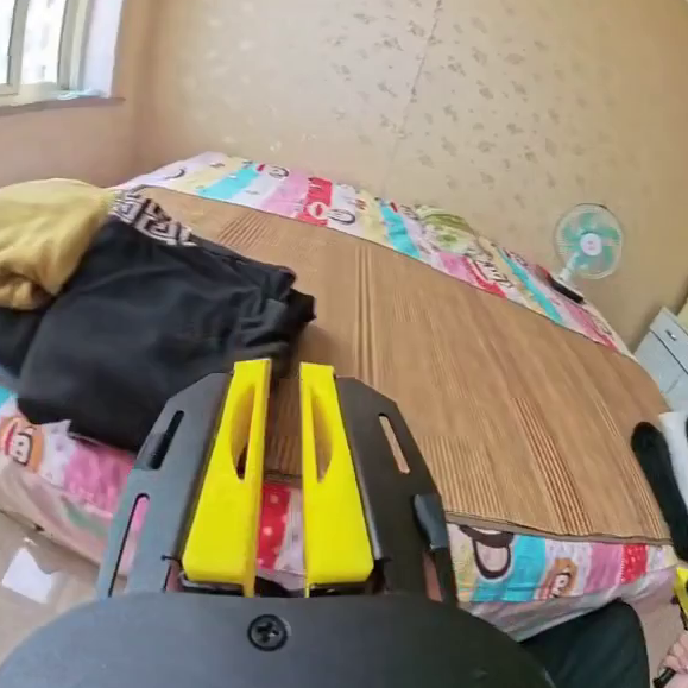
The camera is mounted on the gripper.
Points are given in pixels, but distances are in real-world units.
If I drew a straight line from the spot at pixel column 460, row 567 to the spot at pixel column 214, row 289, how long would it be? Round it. approximately 42 cm
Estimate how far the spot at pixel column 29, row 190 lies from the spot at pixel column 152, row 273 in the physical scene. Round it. approximately 24 cm
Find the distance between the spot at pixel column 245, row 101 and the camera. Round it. approximately 134 cm
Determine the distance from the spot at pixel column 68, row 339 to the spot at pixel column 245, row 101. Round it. approximately 162 cm
